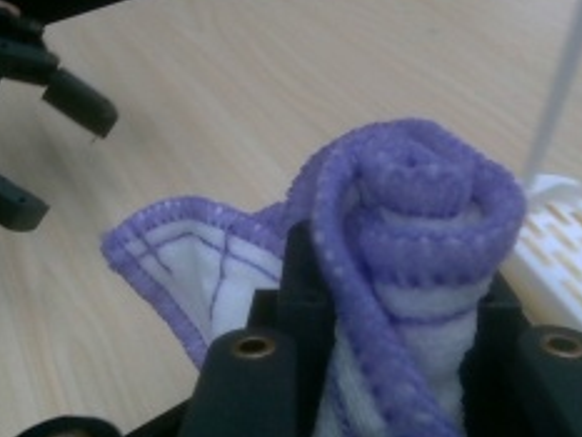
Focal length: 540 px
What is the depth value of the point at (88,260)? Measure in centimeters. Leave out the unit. 30.2
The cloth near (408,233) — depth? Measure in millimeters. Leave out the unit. 80
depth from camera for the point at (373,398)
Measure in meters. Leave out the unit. 0.073
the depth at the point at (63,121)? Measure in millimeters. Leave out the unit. 376
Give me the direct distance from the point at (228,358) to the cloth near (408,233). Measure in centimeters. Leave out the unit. 3.2
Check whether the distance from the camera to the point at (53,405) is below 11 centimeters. nope
